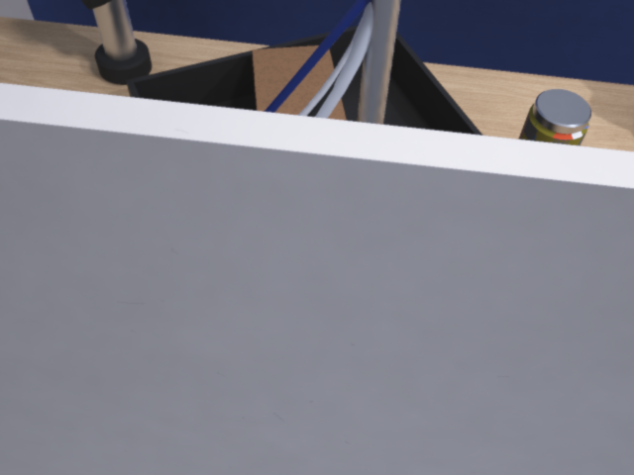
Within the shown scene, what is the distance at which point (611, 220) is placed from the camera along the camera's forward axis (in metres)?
0.260

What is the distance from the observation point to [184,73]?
0.913 meters

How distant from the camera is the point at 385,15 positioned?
1.432 feet

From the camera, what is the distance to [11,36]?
1061 millimetres

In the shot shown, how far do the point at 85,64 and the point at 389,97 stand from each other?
18.59 inches

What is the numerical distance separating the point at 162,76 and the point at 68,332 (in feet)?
1.898

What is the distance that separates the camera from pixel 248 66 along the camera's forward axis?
949 mm

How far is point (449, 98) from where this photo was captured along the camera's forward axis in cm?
89.1

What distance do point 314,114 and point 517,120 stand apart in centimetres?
57.0

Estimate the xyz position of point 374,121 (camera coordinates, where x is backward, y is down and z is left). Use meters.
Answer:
(-0.514, -0.092, -0.046)

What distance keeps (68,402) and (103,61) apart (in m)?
0.630

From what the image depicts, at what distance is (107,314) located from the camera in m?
0.374

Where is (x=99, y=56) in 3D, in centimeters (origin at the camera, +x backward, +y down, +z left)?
(-98.3, -26.8, 32.2)

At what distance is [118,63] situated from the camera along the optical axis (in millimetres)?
975

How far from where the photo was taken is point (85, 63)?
1.026 m

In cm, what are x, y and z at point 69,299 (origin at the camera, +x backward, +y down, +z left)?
(-36.5, 3.4, 13.6)
